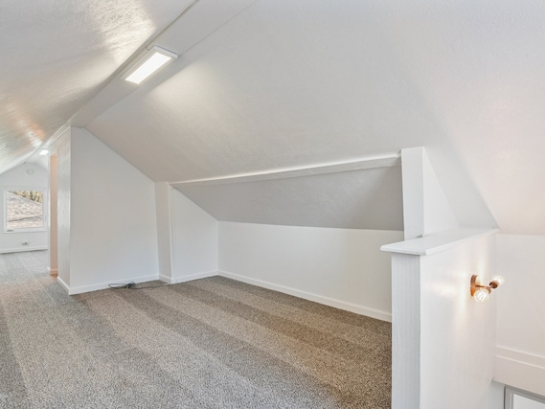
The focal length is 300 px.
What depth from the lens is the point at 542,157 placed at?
1743 millimetres

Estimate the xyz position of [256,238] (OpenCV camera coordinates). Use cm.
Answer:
(-23, 47, 424)

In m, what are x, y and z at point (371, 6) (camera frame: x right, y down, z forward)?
(0.43, -0.88, 1.36)

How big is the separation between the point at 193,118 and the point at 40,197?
781 cm

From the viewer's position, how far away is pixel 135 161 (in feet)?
14.0

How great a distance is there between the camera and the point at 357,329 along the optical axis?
279 centimetres

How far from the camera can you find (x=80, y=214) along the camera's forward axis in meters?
3.95

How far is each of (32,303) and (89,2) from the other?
3813 millimetres

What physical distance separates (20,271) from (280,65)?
601cm

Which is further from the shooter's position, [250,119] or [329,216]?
[329,216]

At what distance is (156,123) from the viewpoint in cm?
300

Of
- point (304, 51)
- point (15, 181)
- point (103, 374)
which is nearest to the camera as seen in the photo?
point (304, 51)

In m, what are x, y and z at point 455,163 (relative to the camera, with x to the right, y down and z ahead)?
(1.15, -0.26, 1.97)

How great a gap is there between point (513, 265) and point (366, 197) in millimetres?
1199

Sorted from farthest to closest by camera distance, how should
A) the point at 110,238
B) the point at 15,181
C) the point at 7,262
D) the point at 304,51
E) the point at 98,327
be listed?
the point at 15,181, the point at 7,262, the point at 110,238, the point at 98,327, the point at 304,51

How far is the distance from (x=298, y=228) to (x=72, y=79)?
8.63 feet

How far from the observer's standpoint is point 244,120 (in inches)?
93.3

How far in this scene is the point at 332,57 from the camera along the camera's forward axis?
166 cm

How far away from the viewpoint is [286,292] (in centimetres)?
387

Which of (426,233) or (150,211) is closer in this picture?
(426,233)

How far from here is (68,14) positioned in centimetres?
109

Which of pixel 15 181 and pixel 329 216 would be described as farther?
pixel 15 181

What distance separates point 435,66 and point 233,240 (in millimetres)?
3619
